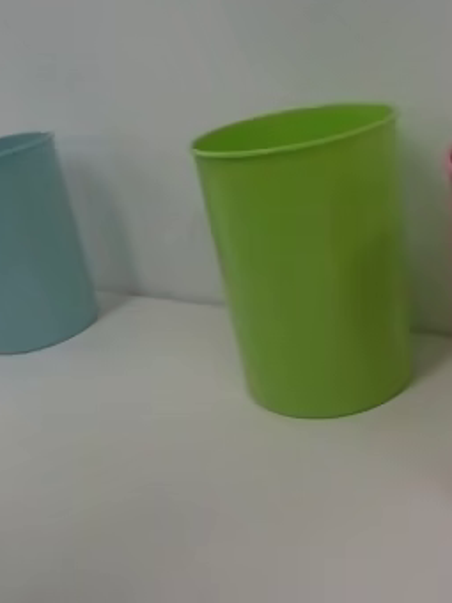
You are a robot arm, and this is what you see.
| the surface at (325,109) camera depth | 57 cm |
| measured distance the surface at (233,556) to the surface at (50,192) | 44 cm |
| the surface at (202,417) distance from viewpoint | 59 cm |
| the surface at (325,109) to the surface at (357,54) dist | 5 cm |
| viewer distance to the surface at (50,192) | 73 cm |
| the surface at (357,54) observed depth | 55 cm |
